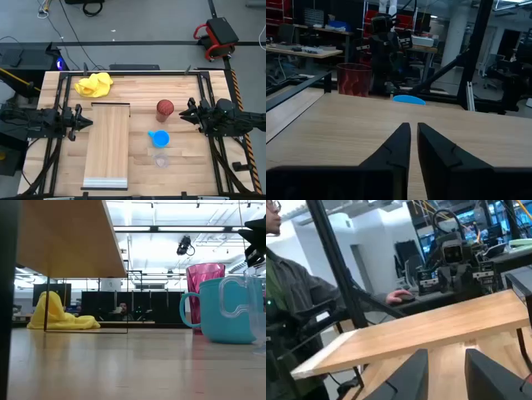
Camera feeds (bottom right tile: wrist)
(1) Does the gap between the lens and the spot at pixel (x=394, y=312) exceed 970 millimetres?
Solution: nope
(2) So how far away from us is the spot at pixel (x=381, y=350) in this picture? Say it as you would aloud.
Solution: three hundred ninety-four millimetres
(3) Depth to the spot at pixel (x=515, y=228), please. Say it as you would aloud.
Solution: one thousand four hundred eighty-nine millimetres
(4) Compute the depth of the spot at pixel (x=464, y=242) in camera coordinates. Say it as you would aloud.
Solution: five hundred eighty-eight millimetres
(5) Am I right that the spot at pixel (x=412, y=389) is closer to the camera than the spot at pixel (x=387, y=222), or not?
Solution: yep
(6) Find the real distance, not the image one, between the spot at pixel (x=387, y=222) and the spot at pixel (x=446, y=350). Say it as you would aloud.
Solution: three thousand four hundred fifty-one millimetres
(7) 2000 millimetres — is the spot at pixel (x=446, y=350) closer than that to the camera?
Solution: yep
